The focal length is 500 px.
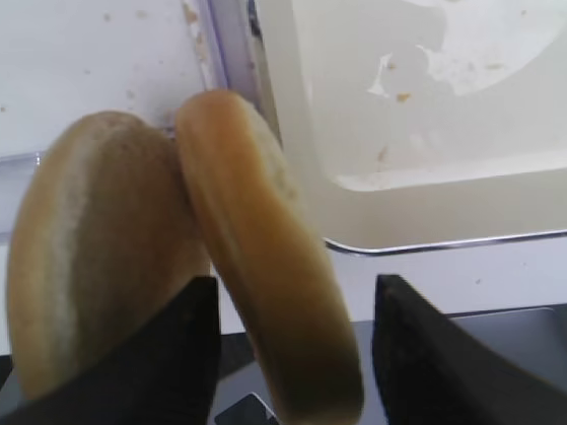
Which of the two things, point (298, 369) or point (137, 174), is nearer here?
point (298, 369)

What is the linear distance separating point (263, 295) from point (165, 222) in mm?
59

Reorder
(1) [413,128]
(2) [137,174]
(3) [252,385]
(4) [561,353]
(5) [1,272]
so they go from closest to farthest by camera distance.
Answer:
1. (2) [137,174]
2. (1) [413,128]
3. (5) [1,272]
4. (3) [252,385]
5. (4) [561,353]

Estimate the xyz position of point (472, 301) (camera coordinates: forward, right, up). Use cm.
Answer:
(21.6, 8.2, -3.9)

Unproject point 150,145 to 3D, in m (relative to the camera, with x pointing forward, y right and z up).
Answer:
(0.139, -0.037, 0.019)

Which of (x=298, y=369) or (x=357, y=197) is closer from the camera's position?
(x=298, y=369)

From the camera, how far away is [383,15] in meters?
0.147

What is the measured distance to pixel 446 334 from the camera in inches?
3.47

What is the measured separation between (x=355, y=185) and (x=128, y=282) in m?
0.092

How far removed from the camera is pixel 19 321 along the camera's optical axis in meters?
0.096

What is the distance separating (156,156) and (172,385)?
3.02 inches

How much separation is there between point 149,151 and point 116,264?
0.037 metres

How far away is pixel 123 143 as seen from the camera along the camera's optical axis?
0.124 metres

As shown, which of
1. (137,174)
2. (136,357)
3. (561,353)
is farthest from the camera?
(561,353)

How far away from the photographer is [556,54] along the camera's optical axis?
0.152 metres

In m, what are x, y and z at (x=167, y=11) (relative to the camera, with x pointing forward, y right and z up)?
(0.150, -0.035, 0.061)

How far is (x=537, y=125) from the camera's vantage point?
0.166 m

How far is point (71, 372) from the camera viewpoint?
0.097 meters

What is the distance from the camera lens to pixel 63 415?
64 mm

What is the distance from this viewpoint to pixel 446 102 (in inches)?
6.37

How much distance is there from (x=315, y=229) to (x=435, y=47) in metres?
0.087

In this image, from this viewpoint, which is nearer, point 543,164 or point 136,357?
point 136,357

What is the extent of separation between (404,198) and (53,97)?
124 mm
